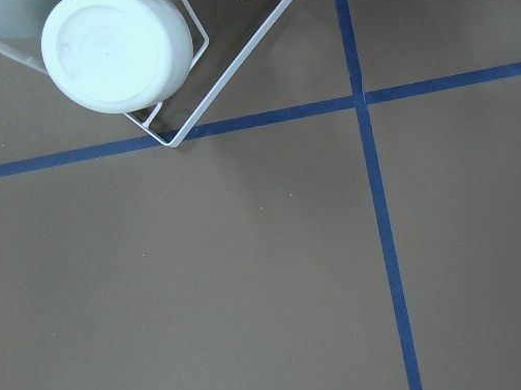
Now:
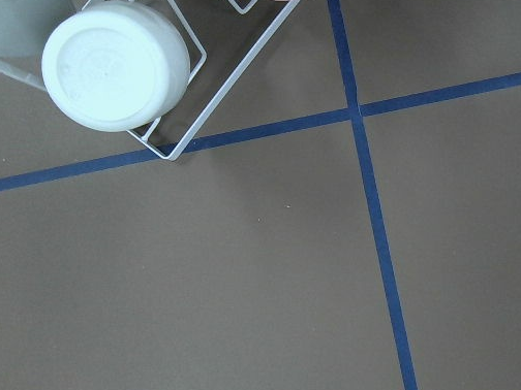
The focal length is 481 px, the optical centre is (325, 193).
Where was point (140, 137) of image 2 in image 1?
[140, 123]
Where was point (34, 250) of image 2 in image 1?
[33, 237]
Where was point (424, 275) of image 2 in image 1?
[428, 266]
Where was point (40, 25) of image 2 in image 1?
[41, 6]
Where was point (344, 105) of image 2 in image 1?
[349, 93]
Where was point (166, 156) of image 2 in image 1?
[168, 143]
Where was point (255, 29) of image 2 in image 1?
[259, 14]
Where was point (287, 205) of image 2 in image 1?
[290, 194]
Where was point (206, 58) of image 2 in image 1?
[208, 42]
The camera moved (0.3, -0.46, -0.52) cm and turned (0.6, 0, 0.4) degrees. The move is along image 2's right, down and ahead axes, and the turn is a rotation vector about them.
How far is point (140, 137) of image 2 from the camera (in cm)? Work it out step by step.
Same point in image 1: (140, 123)
Lens distortion: small
Without the rotation = (140, 123) rotated by (-0.6, 0, -0.4) degrees = (140, 129)
Shift in y = 129 − 137 = -8 px, too small to triangulate
Depth by eye ≈ 38.2 cm
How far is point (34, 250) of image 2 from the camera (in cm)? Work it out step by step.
Same point in image 1: (33, 237)
Lens distortion: small
Without the rotation = (33, 237) rotated by (-0.6, 0, -0.4) degrees = (33, 244)
Shift in y = 244 − 250 = -6 px, too small to triangulate
Depth by eye ≈ 38.9 cm
